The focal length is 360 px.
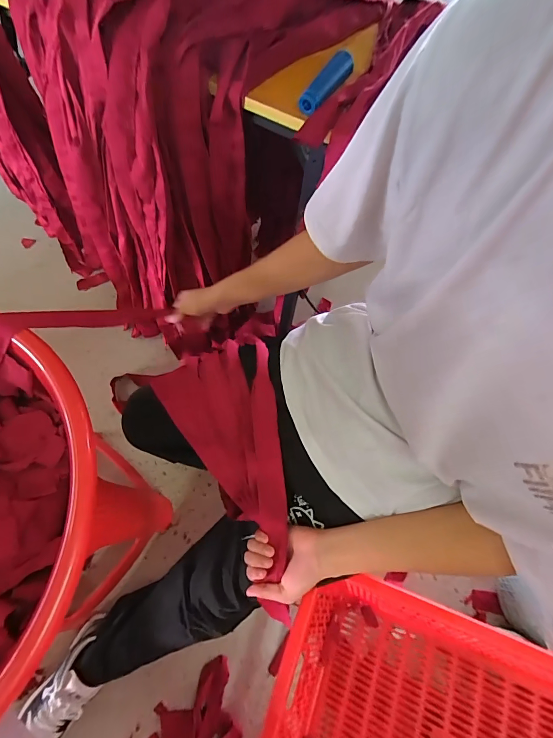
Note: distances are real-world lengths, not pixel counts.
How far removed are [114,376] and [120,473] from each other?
31.7 centimetres

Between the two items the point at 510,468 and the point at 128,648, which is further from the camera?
the point at 128,648

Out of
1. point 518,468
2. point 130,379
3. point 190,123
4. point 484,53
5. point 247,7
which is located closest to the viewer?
point 484,53

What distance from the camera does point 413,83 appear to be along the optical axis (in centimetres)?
23.9

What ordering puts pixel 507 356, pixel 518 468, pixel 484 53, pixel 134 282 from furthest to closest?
1. pixel 134 282
2. pixel 518 468
3. pixel 507 356
4. pixel 484 53

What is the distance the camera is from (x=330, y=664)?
0.85 metres

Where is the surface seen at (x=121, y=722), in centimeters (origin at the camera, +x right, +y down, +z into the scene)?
(-34.4, 78.1, 78.0)

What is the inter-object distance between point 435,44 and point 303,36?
1.730 ft

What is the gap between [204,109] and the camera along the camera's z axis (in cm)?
59.7

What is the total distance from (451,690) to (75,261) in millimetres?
1549

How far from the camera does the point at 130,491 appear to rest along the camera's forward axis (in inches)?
29.70

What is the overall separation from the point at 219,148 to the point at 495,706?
48.31 inches

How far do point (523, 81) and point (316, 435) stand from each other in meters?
0.40

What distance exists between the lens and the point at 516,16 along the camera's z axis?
0.644 ft

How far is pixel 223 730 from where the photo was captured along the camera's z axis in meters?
0.82

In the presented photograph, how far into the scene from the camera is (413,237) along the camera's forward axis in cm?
29.3

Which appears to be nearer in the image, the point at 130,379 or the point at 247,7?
the point at 247,7

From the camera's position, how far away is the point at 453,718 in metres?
0.79

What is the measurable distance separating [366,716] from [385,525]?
25.28 inches

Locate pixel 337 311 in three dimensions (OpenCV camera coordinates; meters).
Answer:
(0.087, -0.085, 0.543)

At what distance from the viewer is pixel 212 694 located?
83.9cm

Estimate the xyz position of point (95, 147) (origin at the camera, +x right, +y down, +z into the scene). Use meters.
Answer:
(-0.313, -0.380, 0.597)

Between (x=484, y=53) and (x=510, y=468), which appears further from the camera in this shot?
(x=510, y=468)
